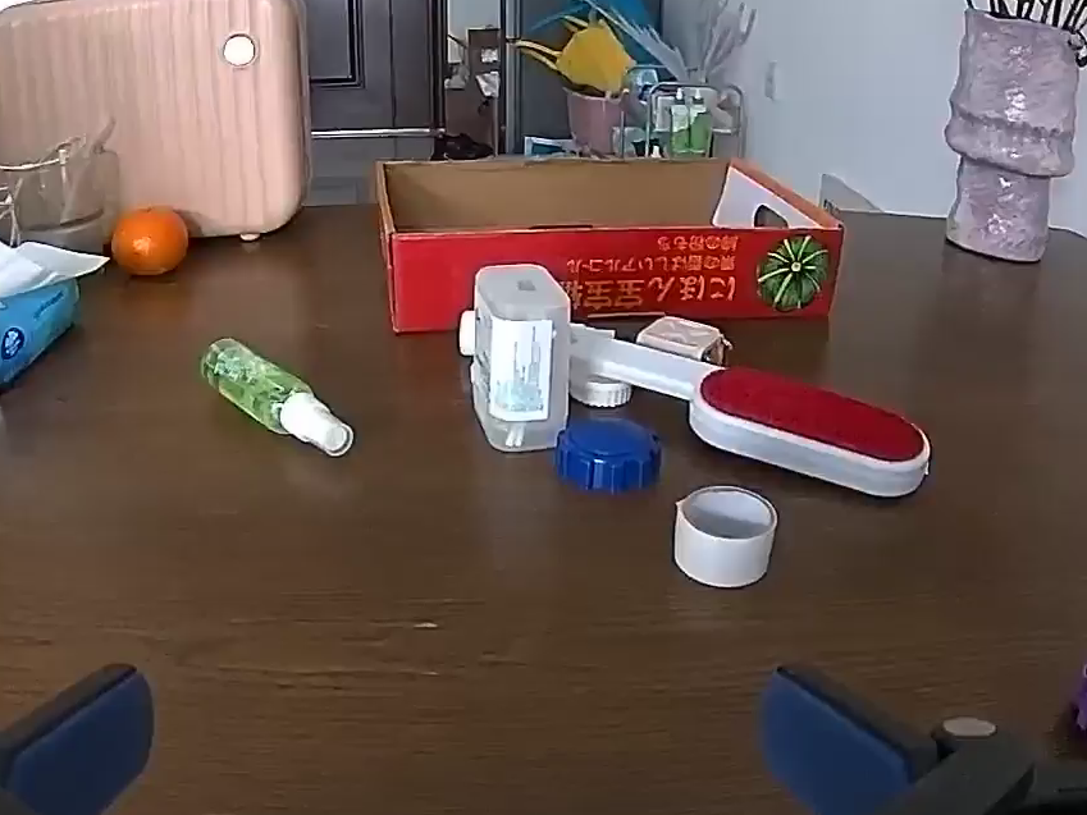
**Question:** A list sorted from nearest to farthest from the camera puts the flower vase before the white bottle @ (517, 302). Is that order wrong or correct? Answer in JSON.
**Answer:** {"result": "wrong"}

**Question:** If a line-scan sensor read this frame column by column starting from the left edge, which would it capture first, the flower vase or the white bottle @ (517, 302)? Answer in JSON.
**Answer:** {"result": "the white bottle"}

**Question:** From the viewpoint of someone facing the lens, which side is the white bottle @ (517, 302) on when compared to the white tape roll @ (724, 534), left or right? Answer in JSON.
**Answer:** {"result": "right"}

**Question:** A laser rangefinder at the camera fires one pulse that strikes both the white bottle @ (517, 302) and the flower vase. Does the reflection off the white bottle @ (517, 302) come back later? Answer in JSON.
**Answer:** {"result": "no"}

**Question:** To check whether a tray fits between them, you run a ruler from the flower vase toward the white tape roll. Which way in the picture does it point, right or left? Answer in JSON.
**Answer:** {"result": "left"}

